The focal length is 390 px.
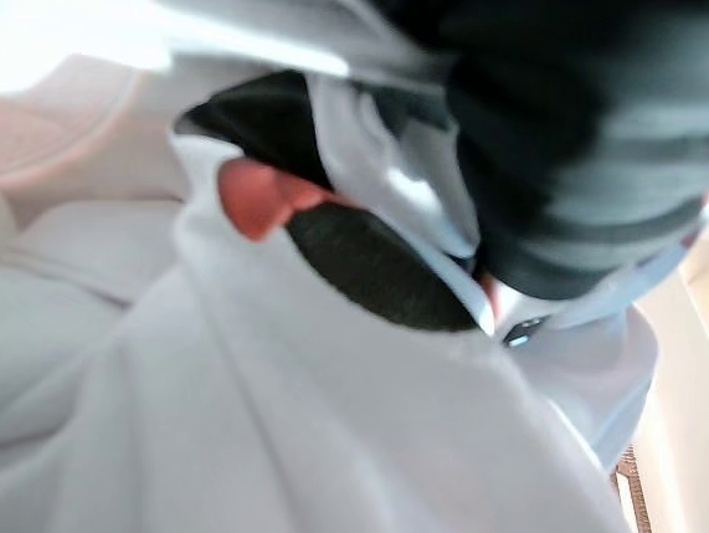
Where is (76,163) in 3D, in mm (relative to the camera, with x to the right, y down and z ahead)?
(-96, -35, 141)

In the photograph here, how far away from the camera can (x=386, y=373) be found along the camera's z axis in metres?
0.086

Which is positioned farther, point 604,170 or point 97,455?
point 97,455

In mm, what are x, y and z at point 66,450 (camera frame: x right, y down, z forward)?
(-63, 40, 84)

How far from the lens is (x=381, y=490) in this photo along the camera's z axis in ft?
0.242

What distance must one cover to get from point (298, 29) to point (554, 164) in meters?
0.053

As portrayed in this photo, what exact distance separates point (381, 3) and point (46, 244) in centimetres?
11.0

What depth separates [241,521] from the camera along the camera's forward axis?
0.071 meters

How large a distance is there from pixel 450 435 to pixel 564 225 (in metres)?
0.049

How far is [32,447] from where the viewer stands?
0.088 meters

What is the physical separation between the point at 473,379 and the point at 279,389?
0.044 metres

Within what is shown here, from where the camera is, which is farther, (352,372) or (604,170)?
(352,372)

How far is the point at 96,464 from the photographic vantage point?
0.082m

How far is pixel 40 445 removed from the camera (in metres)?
0.087

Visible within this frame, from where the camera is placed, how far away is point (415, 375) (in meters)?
0.086

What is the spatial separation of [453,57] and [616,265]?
53 mm

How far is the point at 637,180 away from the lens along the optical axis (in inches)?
2.46

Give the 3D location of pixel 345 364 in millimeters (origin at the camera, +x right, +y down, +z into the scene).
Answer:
(-2, 22, 86)

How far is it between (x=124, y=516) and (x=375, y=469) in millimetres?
51

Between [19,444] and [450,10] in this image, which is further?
[19,444]

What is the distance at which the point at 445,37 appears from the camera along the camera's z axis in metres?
0.066
